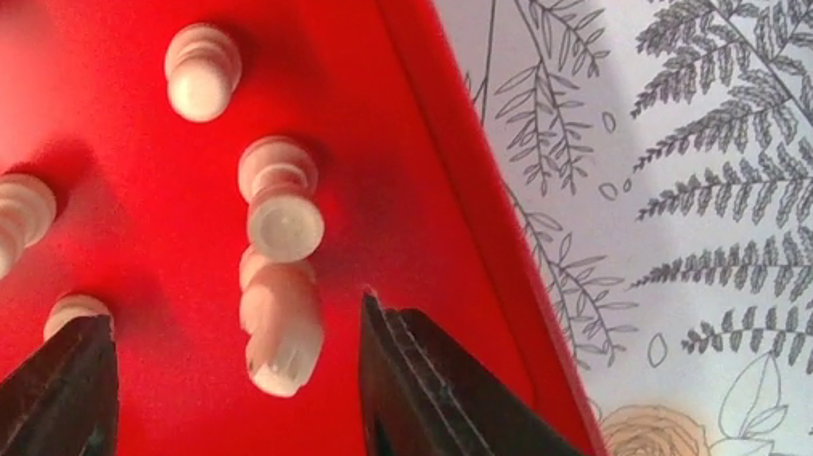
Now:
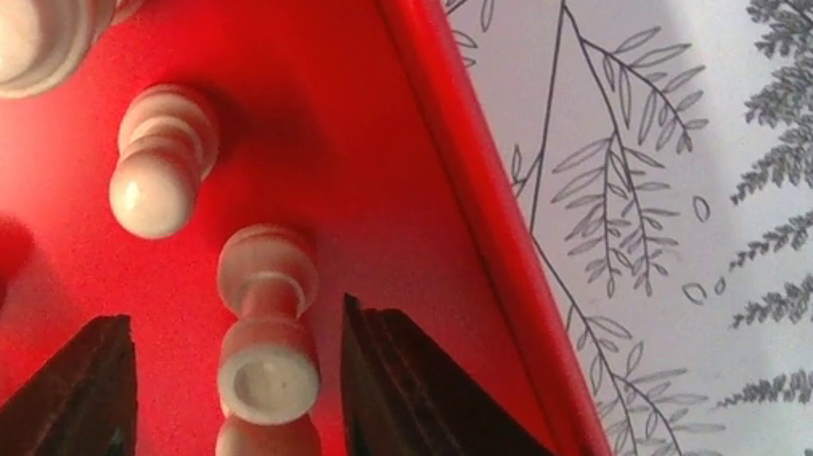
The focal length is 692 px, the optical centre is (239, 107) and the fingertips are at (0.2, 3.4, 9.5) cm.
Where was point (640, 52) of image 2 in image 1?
out of view
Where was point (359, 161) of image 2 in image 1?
[348, 83]
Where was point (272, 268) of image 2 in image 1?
[285, 162]
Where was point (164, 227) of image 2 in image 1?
[210, 110]
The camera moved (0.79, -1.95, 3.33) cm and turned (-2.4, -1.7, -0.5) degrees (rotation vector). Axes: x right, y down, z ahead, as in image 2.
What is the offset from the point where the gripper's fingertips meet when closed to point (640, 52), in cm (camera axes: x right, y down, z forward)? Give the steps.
Match in image 1: out of view, so can't triangulate
Estimated depth ≈ 10.9 cm
Right of the camera = (x - centre x) × depth / focal length = (640 - 239) × 10.9 / 692 = 6.3 cm
Down from the camera = (y - centre y) × depth / focal length = (52 - 107) × 10.9 / 692 = -0.9 cm
Offset = (right, down, depth) - fingertips = (6.3, -0.9, 10.9) - (0.2, 3.4, 9.5) = (6.1, -4.3, 1.4) cm
Between the fingers? no
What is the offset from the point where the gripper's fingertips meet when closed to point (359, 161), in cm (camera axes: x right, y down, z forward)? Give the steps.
Match in image 1: (348, 83)
Lens distortion: small
Corrected for the turn = (348, 83) rotated by (2.4, 1.7, 0.5) degrees = (370, 55)
Disparity in y = 55 - 161 = -106 px
Pixels from centre = 55 - 107 = -52 px
Depth = (focal length × move down - pixels from centre × move ahead) / disparity = (692 × (-1.95) - (-52) × 3.33) / (-106) = (-1349.4 - (-173.16)) / (-106) = -1176.24 / (-106) = 11.1 cm
Right of the camera = (x - centre x) × depth / focal length = (359 - 239) × 11.1 / 692 = 1.9 cm
Down from the camera = (y - centre y) × depth / focal length = (161 - 107) × 11.1 / 692 = 0.9 cm
Offset = (right, down, depth) - fingertips = (1.9, 0.9, 11.1) - (0.2, 3.4, 9.5) = (1.7, -2.5, 1.6) cm
Between the fingers? no
